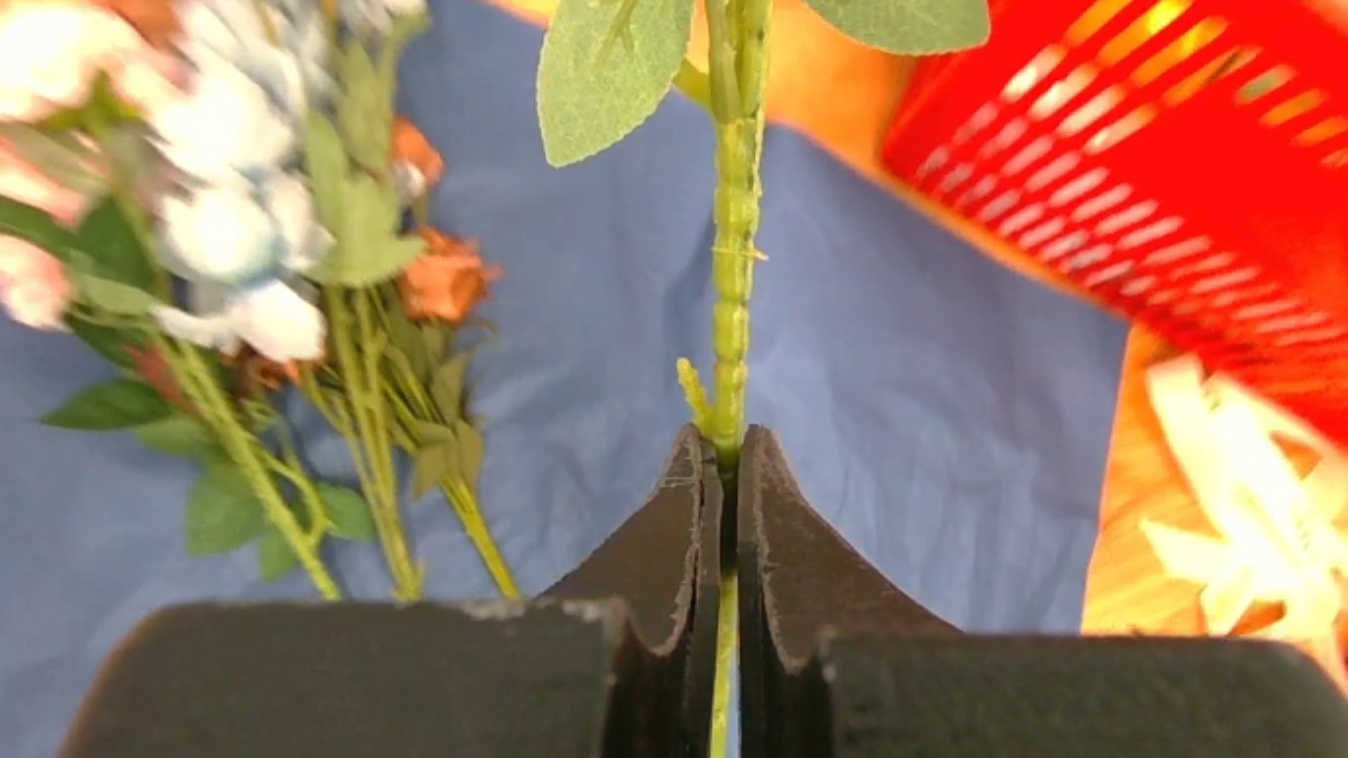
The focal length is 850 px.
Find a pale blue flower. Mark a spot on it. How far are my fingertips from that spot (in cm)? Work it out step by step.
Where the fingertips would meet: at (728, 443), depth ~ 14.9 cm
Pale blue flower: at (246, 238), depth ~ 29.3 cm
Forward = object depth - fingertip depth = 29.3 - 14.9 = 14.4 cm
Right of the fingertips ~ -16.9 cm
Down from the fingertips ~ -5.4 cm
Total distance = sqrt(forward**2 + right**2 + down**2) = sqrt(14.4**2 + (-16.9)**2 + (-5.4)**2) = 22.9 cm
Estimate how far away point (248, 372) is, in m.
0.333
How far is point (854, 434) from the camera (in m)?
0.422
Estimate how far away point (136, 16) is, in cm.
31.6
